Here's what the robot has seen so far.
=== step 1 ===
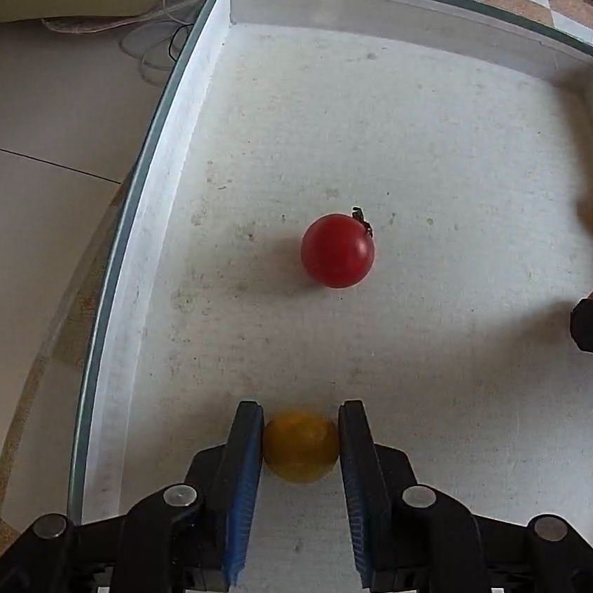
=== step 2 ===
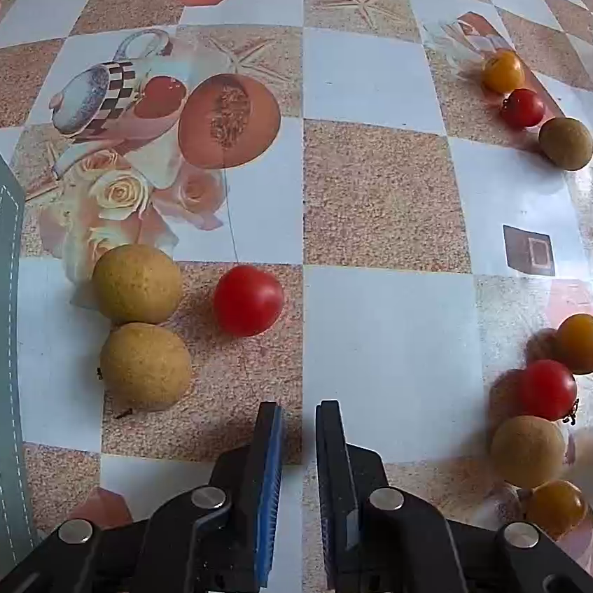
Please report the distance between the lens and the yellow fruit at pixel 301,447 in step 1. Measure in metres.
Around 0.109 m
